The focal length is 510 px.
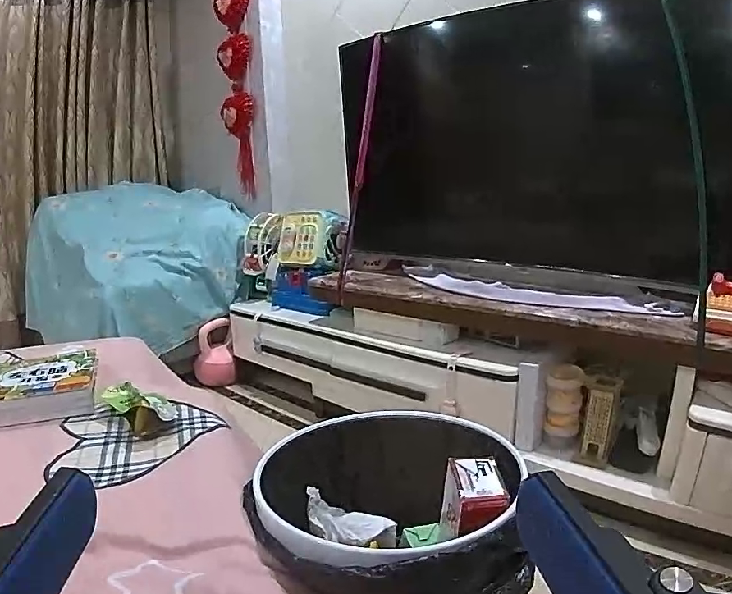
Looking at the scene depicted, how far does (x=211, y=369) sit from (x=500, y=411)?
3.798 feet

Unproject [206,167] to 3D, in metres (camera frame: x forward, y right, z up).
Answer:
(2.479, -0.814, 0.682)

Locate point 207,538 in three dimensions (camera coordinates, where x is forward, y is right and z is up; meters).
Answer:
(0.300, -0.104, -0.162)

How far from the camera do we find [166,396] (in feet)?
1.825

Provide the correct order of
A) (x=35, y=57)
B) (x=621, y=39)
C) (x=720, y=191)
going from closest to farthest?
(x=720, y=191)
(x=621, y=39)
(x=35, y=57)

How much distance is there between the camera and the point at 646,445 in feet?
3.309

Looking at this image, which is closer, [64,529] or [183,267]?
[64,529]

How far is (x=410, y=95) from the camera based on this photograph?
1394 millimetres

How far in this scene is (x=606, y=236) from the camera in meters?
1.116

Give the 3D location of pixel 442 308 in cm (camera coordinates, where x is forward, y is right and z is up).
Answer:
(125.1, 19.1, -2.9)

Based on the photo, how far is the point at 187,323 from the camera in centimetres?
182.3

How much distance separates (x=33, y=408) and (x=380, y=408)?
1039mm

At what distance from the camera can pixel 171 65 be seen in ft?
8.618

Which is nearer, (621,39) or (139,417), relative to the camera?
(139,417)

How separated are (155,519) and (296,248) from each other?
1.484m

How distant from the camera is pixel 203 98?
2455 mm

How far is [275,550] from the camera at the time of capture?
0.943ft

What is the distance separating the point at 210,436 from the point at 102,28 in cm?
275.2

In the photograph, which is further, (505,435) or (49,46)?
(49,46)

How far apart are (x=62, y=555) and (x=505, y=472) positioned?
0.349m

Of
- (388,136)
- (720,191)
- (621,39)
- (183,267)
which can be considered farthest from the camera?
(183,267)

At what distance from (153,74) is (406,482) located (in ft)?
9.337

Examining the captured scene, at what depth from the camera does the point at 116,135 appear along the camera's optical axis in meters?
2.438
